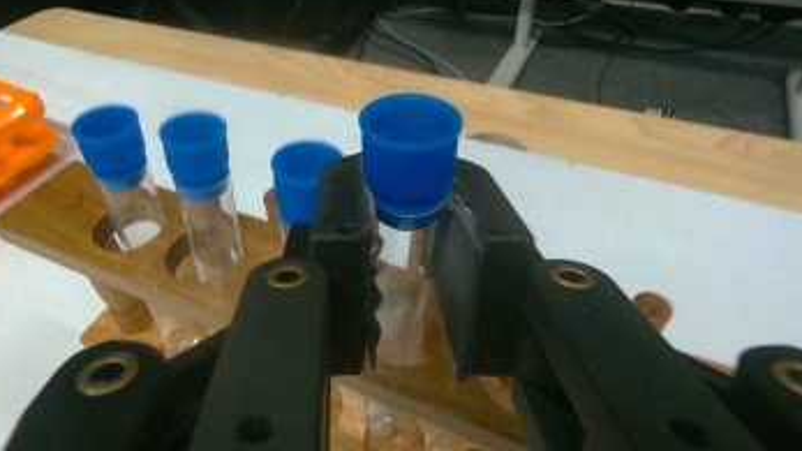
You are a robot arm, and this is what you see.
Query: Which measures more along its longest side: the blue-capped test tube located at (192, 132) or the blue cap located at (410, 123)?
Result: The blue-capped test tube wins.
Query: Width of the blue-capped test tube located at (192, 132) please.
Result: 1.3 centimeters, roughly.
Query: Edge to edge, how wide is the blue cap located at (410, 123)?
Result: I'd estimate 1.3 centimeters.
